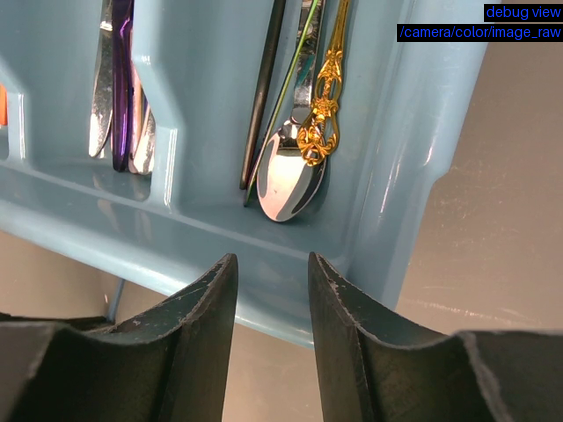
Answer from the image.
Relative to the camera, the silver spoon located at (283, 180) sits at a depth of 206 millimeters.
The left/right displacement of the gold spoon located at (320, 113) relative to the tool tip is 27 millimeters to the right.
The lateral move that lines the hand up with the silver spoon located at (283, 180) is 5 millimeters to the right.
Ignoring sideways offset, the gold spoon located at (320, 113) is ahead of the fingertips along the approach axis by 93 millimeters.
